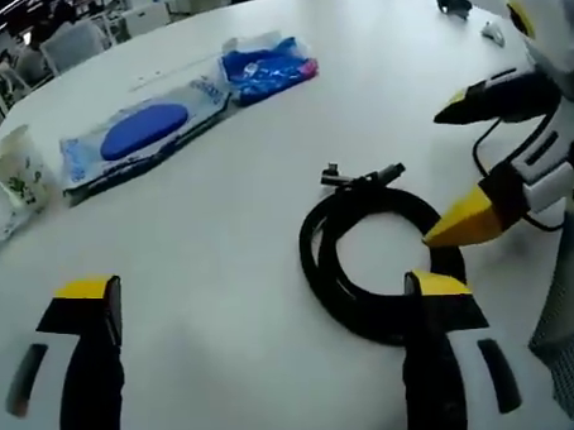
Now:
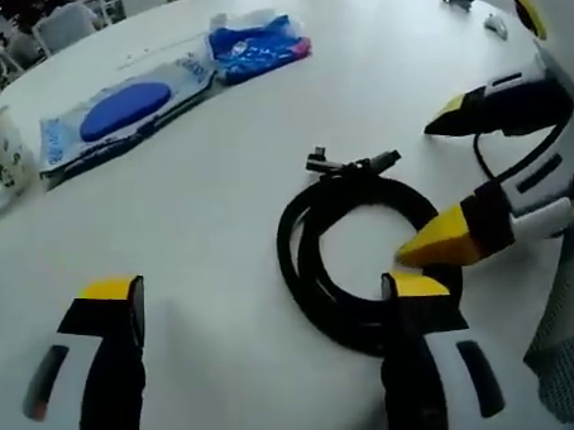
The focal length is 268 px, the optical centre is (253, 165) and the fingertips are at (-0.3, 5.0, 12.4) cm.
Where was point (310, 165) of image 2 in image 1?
[324, 179]
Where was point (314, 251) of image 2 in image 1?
[332, 253]
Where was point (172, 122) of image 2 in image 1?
[191, 142]
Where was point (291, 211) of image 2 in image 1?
[310, 221]
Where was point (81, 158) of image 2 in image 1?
[105, 176]
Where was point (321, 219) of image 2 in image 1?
[337, 226]
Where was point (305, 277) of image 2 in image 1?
[326, 276]
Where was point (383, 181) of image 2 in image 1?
[391, 191]
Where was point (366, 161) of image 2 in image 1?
[374, 174]
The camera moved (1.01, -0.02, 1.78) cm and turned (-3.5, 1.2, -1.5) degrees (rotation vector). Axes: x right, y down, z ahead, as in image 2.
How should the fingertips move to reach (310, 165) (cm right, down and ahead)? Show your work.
Same point in image 1: (324, 179)
Lens distortion: small
With the camera's turn undone = (324, 179) rotated by (3.5, -1.2, 1.5) degrees = (318, 164)
Shift in x = 318 − 310 = 8 px, too small to triangulate
Depth ≈ 17.1 cm
Right of the camera = (x − centre x) × depth / focal length = (310 − 253) × 17.1 / 268 = 3.6 cm
Down from the camera = (y − centre y) × depth / focal length = (165 − 165) × 17.1 / 268 = 0.0 cm
From the fingertips = (right, down, depth) − fingertips = (3.6, 0.0, 17.1) − (-0.3, 5.0, 12.4) = (3.9, -5.0, 4.7) cm
Between the fingers? no
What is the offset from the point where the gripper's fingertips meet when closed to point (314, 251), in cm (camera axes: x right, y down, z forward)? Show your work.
Same point in image 1: (332, 253)
Lens distortion: too large to triangulate
Depth ≈ 13.6 cm
Right of the camera ≈ 3.2 cm
Down from the camera ≈ 4.6 cm
From the fingertips = (right, down, depth) − fingertips = (3.2, 4.6, 13.6) − (-0.3, 5.0, 12.4) = (3.5, -0.4, 1.2) cm
Between the fingers? maybe
